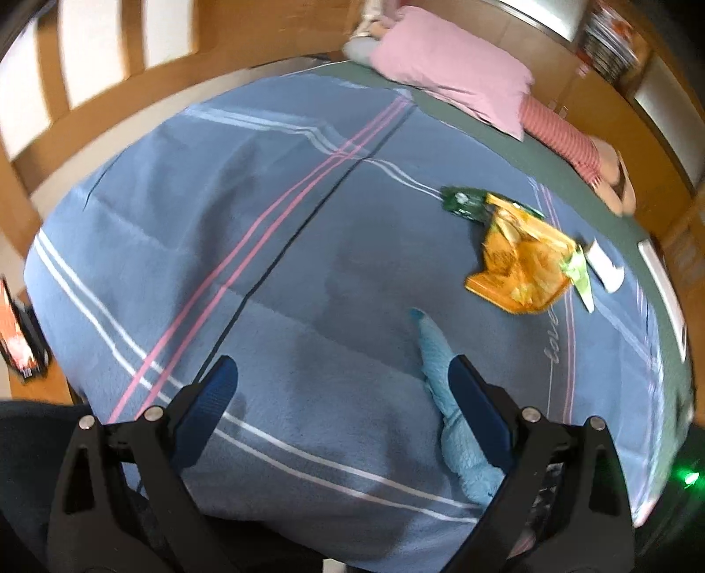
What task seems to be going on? Possibly tidying up items on a bed.
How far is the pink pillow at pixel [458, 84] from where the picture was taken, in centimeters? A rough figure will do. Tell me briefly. Roughly 53 cm.
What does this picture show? A gripper's dark fingers are over a bed with a blue striped cover, on which lie crumpled wrappers, a light blue cloth-like item and a small white object, with a pink pillow at the far end.
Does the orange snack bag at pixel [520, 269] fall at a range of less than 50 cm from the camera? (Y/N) Y
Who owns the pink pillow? The photo can't show who owns it.
